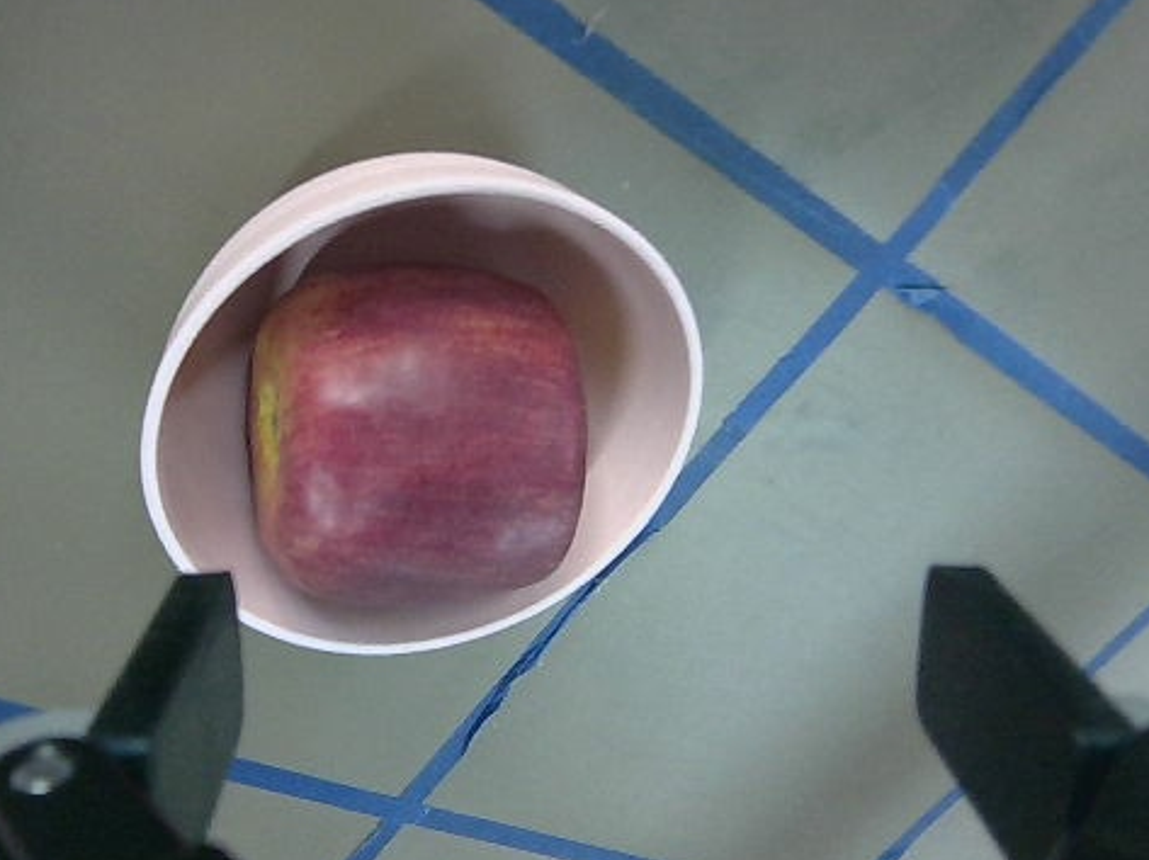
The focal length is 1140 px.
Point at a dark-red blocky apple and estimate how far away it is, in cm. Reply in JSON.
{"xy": [416, 411], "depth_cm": 22.1}
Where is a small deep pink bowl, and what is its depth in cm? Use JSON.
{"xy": [627, 377], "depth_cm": 26.4}
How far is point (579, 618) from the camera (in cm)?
35.9
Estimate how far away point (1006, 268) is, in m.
0.33
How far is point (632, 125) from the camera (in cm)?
27.3
